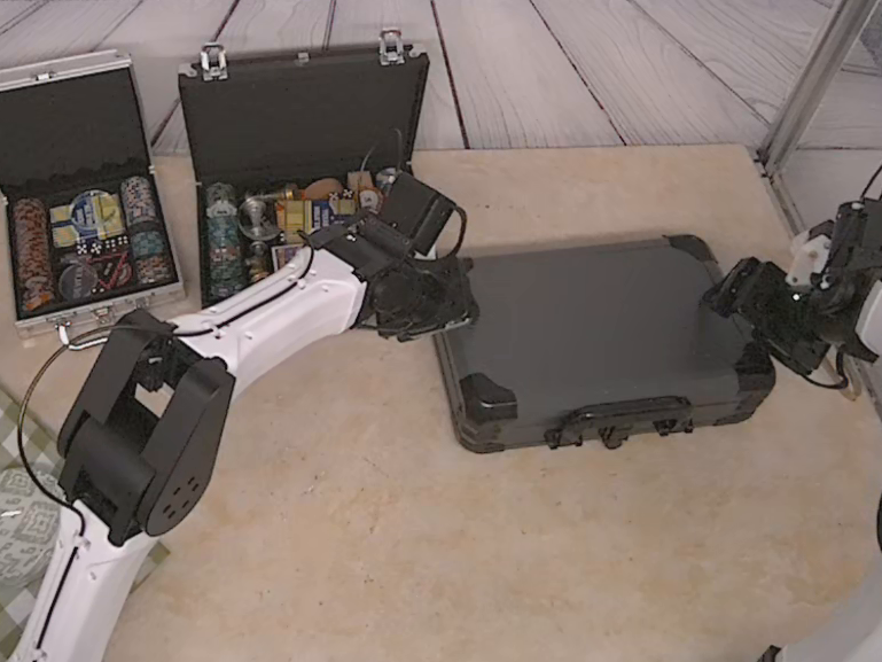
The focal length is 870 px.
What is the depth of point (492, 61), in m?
1.157
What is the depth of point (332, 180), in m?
1.157
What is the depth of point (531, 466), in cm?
93.3
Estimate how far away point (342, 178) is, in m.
1.162
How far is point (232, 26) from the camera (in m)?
1.114
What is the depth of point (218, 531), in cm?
89.1
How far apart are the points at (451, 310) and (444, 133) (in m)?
0.438
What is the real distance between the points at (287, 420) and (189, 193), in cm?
35.0
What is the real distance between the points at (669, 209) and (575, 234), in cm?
14.5
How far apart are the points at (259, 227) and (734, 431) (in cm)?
60.1
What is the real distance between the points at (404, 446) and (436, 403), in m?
0.067
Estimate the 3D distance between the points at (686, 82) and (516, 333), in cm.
48.4
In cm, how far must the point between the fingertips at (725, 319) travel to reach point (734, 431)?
12.2
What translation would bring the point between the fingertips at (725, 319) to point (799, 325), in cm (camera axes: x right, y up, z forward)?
0.0, 1.2, -14.9
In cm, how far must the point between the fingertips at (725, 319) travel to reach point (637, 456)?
18.1
